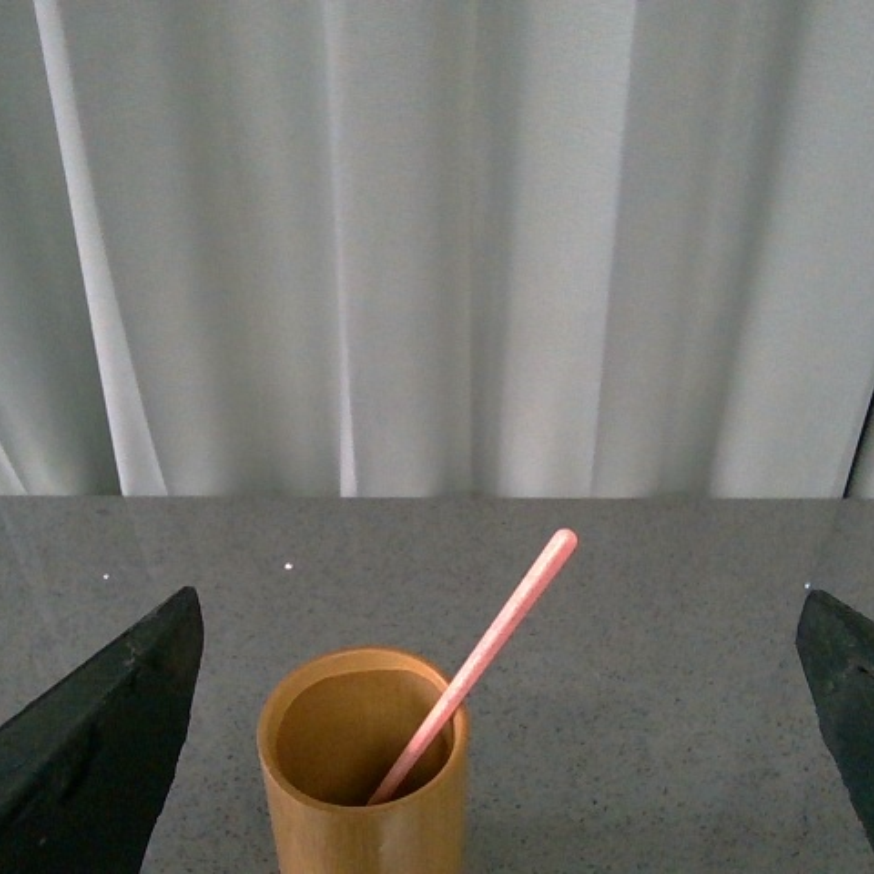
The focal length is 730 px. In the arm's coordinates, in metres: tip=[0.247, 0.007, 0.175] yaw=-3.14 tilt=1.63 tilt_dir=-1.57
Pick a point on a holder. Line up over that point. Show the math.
Holder: pixel (363, 772)
Spot straight below the gripper: below the image
Error right in the image ≈ -0.044 m
Error up in the image ≈ 0.149 m
Image right, in the arm's axes = (cos(yaw), sin(yaw)) = (cos(-3.14), sin(-3.14)) = (-1.000, -0.002)
Image up, in the arm's axes = (-sin(yaw), cos(yaw)) = (0.002, -1.000)
Move = error right × image right + error up × image up = -0.044 × (-1.000, -0.002) + 0.149 × (0.002, -1.000) = (0.044, -0.149) m
Goal = tip + move = (0.247, 0.007) + (0.044, -0.149) = (0.291, -0.142) m
Distance to move = √(0.044² + (-0.149)²) = 0.155 m
Lined up before the move (within 0.02 m)? 0.155 ≥ 0.02, so no
